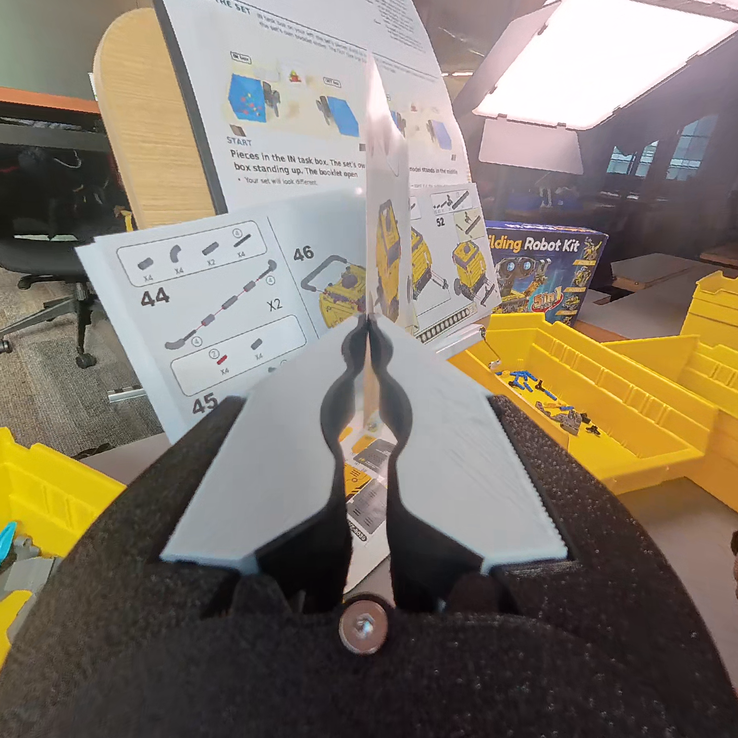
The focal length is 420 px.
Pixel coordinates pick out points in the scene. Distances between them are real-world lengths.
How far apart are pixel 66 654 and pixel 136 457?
1.436 ft

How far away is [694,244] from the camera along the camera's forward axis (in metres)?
3.778

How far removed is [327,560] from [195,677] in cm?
2.8

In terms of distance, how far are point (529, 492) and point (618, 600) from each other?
0.065 ft

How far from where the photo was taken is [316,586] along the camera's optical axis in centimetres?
27.9

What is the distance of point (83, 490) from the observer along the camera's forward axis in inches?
11.12

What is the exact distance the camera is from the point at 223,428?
0.289 feet

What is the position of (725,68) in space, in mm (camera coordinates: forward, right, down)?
(500, 437, -369)

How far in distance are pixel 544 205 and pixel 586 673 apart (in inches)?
30.44

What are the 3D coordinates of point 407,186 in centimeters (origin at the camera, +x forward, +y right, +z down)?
(17.5, 1.6, -7.7)

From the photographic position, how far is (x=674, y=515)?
17.33 inches

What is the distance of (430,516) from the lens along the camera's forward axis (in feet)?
0.231

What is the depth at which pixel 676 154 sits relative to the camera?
3814 mm

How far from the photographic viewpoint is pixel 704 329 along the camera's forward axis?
70.4 centimetres

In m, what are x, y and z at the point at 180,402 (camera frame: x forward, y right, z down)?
(0.196, -0.087, 0.015)

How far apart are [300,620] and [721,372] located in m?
0.774

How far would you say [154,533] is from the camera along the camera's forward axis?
0.224 ft

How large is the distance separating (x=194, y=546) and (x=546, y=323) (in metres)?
0.674
